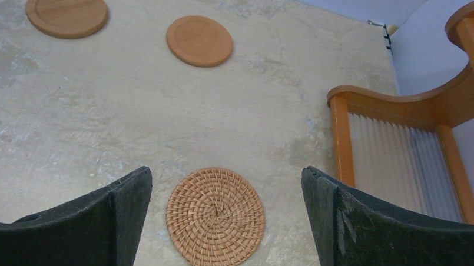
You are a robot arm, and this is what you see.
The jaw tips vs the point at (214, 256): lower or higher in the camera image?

higher

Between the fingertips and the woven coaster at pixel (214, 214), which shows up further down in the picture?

the woven coaster at pixel (214, 214)

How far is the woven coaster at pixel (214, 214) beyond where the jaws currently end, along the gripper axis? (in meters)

0.022 m

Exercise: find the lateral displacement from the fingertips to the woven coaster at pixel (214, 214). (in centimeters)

1.3 cm to the left

